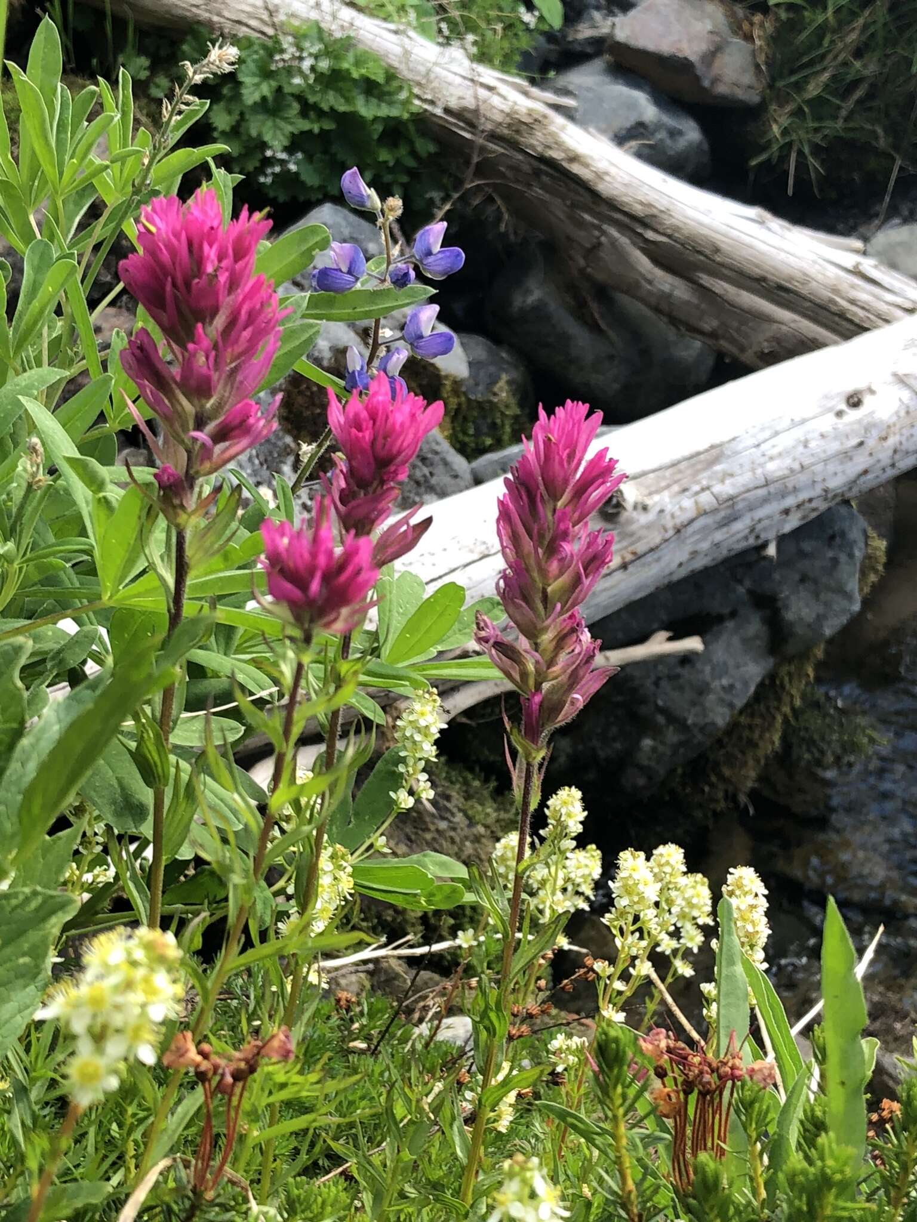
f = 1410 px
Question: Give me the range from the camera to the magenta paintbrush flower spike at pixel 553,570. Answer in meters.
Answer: approx. 0.290 m

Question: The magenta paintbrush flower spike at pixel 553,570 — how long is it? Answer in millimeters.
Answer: approx. 73 mm

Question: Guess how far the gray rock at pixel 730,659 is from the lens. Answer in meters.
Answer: approx. 0.986 m

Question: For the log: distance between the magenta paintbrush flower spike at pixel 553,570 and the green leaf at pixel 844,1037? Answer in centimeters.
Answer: approx. 11.3 cm

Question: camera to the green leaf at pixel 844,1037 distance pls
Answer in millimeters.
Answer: approx. 290 mm

